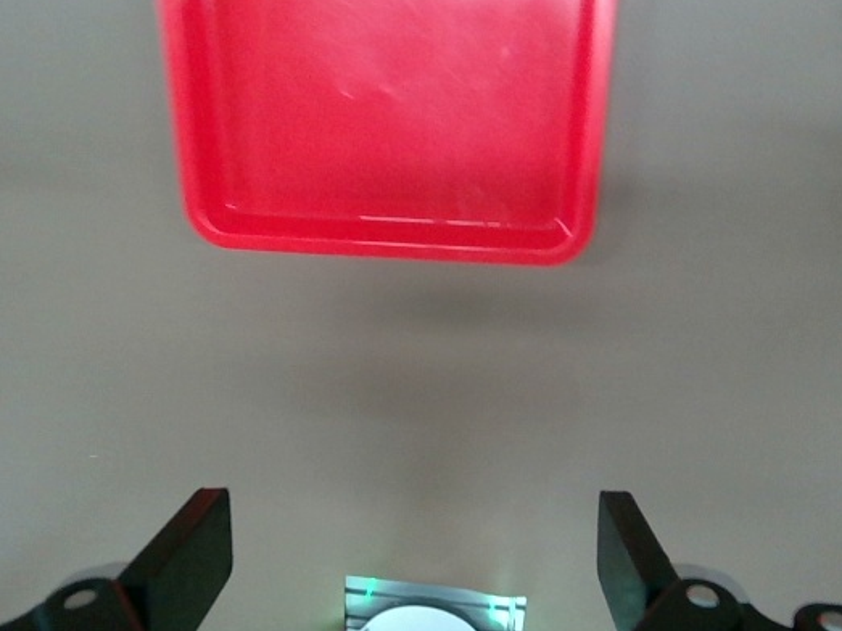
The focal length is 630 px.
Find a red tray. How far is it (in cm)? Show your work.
Position in the image: (388, 58)
Opposite edges: (168, 67), (608, 80)
Size in pixels = √((608 - 168)² + (80 - 67)²) = 440 px
Actual size ≈ 33.2 cm
Distance from the camera = focal length × actual size / size in pixels = 630 × 33.2 / 440 = 47.5 cm
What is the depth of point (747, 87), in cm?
46.8
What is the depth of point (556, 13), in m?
0.46
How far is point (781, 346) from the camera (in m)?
0.54
